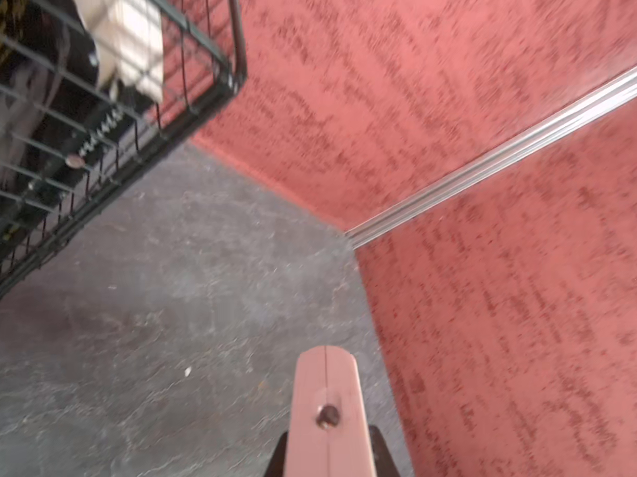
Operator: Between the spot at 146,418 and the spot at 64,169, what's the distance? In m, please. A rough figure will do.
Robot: Estimated: 0.22 m.
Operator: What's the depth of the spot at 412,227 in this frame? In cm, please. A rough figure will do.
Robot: 79 cm.
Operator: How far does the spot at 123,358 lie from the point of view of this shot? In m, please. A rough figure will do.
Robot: It's roughly 0.29 m from the lens.
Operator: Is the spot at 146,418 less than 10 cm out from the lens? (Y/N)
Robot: N
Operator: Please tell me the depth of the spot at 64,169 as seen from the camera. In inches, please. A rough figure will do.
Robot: Somewhere near 6 in.
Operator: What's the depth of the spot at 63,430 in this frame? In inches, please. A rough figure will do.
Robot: 9 in from the camera.
